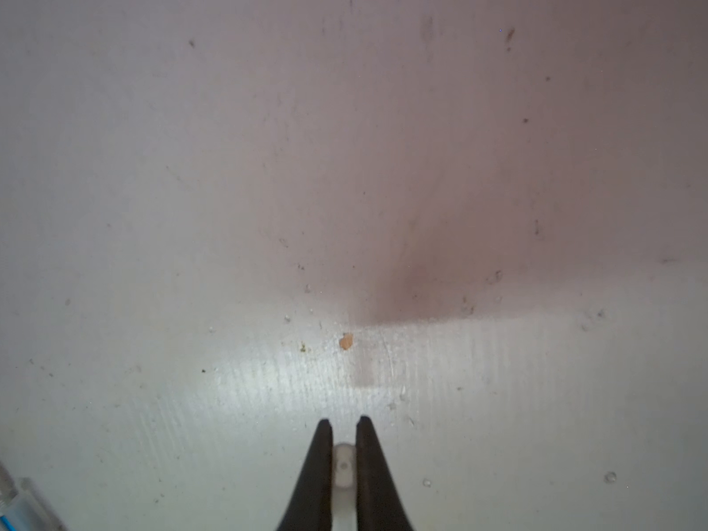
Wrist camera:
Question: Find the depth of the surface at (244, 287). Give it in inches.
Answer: 4.9 in, roughly.

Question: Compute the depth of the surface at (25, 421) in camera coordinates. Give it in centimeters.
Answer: Somewhere near 15.9 cm.

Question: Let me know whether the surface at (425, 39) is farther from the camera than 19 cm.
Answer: Nope

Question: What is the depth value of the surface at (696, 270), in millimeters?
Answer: Roughly 107 mm.

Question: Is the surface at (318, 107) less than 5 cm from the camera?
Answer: Nope

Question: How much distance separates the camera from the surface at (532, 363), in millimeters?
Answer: It's roughly 121 mm from the lens.

